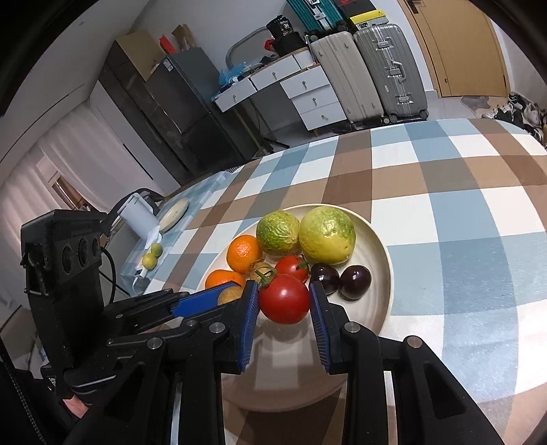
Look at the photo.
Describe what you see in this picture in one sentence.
A black gripper holds a red tomato over a plate of assorted fruit on a table with a checked tablecloth.
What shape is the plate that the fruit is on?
The plate is round.
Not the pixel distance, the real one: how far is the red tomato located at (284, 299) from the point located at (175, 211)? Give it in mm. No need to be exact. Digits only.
876
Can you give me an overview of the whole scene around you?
Your black gripper is over a pale plate of red, orange, dark purple and yellow-green fruit, on a table covered with a blue, brown and white checked cloth. Behind the table are two grey suitcases, white drawers and a tall dark cabinet. A wooden door is at the back of the room, and a few small green fruits sit near the table's left edge.
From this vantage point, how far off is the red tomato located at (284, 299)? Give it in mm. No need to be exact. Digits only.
111
